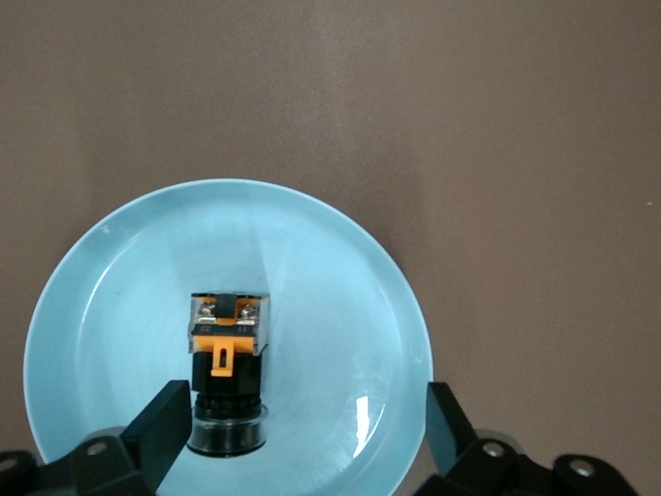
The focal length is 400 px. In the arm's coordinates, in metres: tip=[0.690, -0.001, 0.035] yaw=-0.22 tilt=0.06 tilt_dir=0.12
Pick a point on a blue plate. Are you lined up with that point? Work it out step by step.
Blue plate: at (349, 364)
Going straight down, the gripper lands at: (309, 373)
Error right in the picture ~ 0.020 m
Error up in the picture ~ 0.005 m
Picture right, in the arm's axes = (cos(yaw), sin(yaw)) = (cos(-0.22), sin(-0.22)) = (0.976, -0.218)
Picture up, in the arm's axes = (-sin(yaw), cos(yaw)) = (0.218, 0.976)
Move = error right * picture right + error up * picture up = 0.020 * (0.976, -0.218) + 0.005 * (0.218, 0.976) = (0.021, 0.001) m
Target = tip + move = (0.690, -0.001) + (0.021, 0.001) = (0.711, 0.000) m
Distance to move = sqrt(0.021**2 + 0.001**2) = 0.021 m
Lined up (within 0.02 m)? 0.021 >= 0.02, so no
